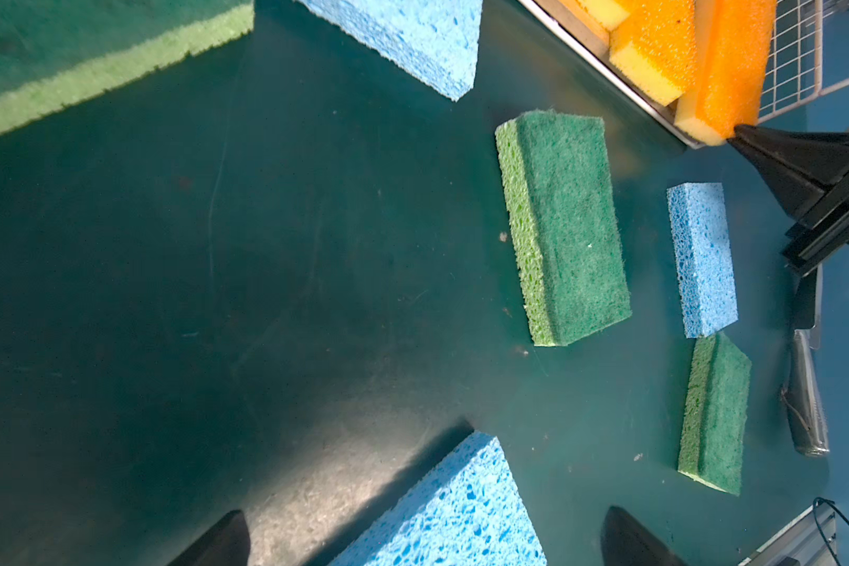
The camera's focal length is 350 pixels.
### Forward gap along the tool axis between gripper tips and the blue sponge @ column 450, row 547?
2.9 cm

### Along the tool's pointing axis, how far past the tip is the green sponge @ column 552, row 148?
13.5 cm

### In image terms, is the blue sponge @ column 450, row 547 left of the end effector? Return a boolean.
false

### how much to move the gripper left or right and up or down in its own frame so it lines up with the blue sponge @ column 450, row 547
right by 1.0 cm, down by 6.4 cm

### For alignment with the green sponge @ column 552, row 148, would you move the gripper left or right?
right

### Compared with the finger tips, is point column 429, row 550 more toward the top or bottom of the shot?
bottom

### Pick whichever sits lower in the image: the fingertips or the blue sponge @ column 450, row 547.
the blue sponge @ column 450, row 547

